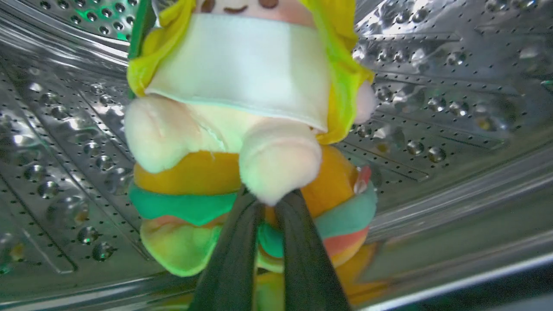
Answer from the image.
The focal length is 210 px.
Estimate the distance from the camera to the point at (479, 274). (Unit: m) Answer in a sentence.
Answer:
It's about 0.066 m away.
